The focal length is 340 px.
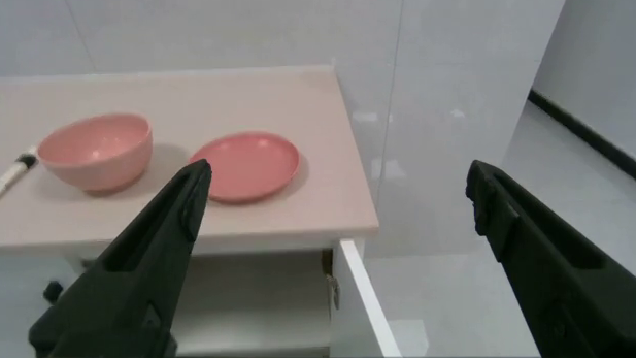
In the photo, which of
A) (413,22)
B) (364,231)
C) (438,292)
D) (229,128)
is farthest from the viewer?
(438,292)

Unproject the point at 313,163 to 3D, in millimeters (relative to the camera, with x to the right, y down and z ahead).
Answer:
(-7, -23, 513)

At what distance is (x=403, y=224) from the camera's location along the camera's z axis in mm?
1262

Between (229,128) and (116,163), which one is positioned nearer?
(116,163)

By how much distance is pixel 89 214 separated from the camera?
0.440m

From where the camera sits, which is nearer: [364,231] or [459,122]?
[364,231]

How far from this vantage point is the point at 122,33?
82.4 cm

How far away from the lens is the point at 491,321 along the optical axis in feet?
3.485

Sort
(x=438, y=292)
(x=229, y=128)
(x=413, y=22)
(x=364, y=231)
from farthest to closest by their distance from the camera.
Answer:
(x=438, y=292) → (x=413, y=22) → (x=229, y=128) → (x=364, y=231)

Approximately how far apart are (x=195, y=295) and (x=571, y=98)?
210.0cm

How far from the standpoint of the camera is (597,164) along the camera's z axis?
63.24 inches

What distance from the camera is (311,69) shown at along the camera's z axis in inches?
32.19

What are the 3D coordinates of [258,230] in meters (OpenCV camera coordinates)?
(-0.073, 0.063, 0.411)

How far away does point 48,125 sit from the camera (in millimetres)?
631

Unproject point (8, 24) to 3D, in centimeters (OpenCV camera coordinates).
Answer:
(-74.6, -37.4, 80.3)

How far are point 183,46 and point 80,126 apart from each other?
426 millimetres

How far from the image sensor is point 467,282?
116.4cm

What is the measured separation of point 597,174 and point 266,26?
1.647 m

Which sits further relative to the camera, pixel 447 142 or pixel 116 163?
pixel 447 142

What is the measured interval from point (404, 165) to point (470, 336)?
56.7 cm

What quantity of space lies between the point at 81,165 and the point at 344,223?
335 millimetres

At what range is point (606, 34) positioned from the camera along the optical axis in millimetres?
1576

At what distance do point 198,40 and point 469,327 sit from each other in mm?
1147
